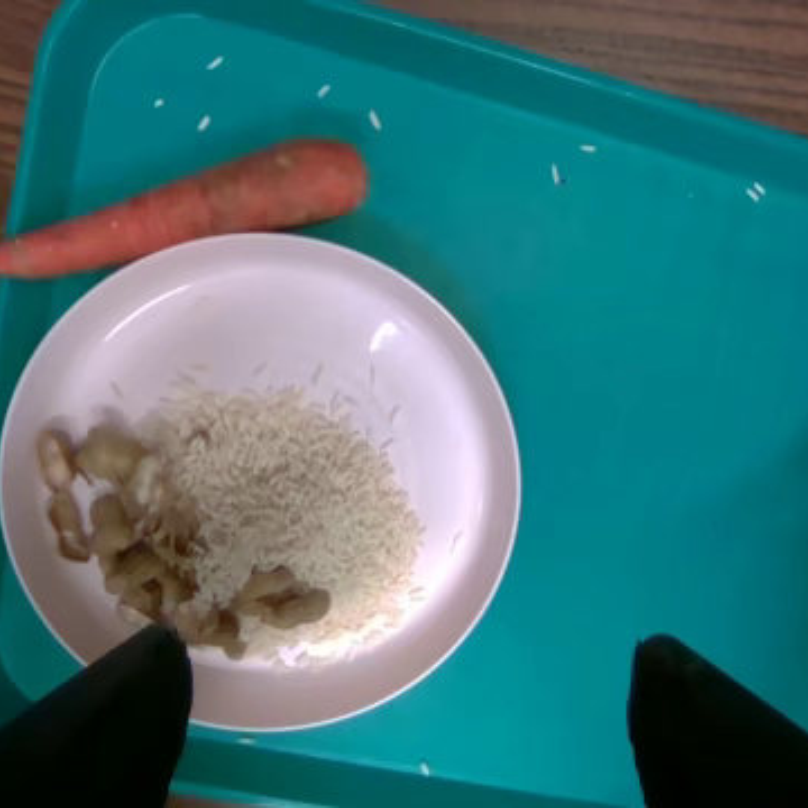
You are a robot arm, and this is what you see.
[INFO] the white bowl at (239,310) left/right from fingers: left 6.2 centimetres
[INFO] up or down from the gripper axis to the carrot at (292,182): up
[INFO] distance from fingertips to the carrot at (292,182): 18.2 centimetres
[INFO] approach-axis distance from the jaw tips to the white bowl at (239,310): 18.0 centimetres
